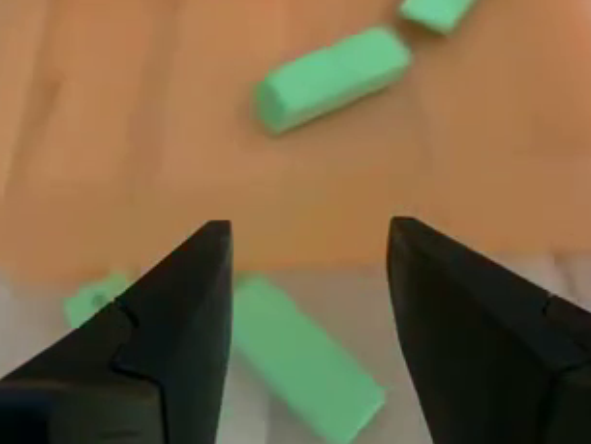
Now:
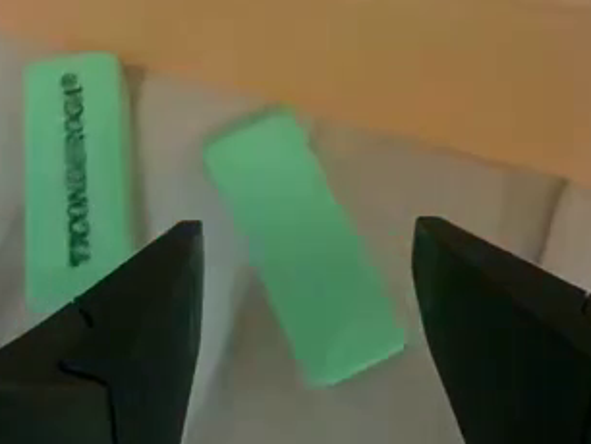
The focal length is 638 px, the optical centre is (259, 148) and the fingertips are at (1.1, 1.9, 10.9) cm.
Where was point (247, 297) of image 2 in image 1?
[273, 410]
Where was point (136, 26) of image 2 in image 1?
[122, 251]
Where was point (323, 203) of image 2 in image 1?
[299, 321]
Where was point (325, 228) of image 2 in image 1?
[306, 336]
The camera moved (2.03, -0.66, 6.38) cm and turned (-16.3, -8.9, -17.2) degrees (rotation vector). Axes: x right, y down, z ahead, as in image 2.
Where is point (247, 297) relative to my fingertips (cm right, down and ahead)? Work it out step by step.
Same point in image 1: (273, 410)
Lens distortion: small
Corrected for the turn = (273, 410) rotated by (16.3, 8.9, 17.2) degrees = (320, 226)
Parallax in x = 320 - 247 = 73 px
Pixels from centre = 320 - 259 = 61 px
Depth = (focal length * move right - pixels from centre * move ahead) / parallax = (638 * 2.03 - 61 * 6.38) / 73 = (1295.14 - 389.18) / 73 = 905.96 / 73 = 12.4 cm
Right of the camera = (x - centre x) * depth / focal length = (247 - 259) * 12.4 / 638 = -0.2 cm
Down from the camera = (y - centre y) * depth / focal length = (297 - 148) * 12.4 / 638 = 2.9 cm
Offset = (right, down, depth) - fingertips = (-0.2, 2.9, 12.4) - (1.1, 1.9, 10.9) = (-1.3, 1.0, 1.5) cm
Between the fingers? maybe
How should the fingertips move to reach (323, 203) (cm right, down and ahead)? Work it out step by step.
Same point in image 1: (299, 321)
Lens distortion: small
Corrected for the turn = (299, 321) rotated by (16.3, 8.9, 17.2) degrees = (370, 158)
Parallax in x = 370 - 323 = 47 px
Pixels from centre = 370 - 259 = 111 px
Depth = (focal length * move right - pixels from centre * move ahead) / parallax = (638 * 2.03 - 111 * 6.38) / 47 = (1295.14 - 708.18) / 47 = 586.96 / 47 = 12.5 cm
Right of the camera = (x - centre x) * depth / focal length = (323 - 259) * 12.5 / 638 = 1.3 cm
Down from the camera = (y - centre y) * depth / focal length = (203 - 148) * 12.5 / 638 = 1.1 cm
Offset = (right, down, depth) - fingertips = (1.3, 1.1, 12.5) - (1.1, 1.9, 10.9) = (0.2, -0.8, 1.6) cm
Between the fingers? no
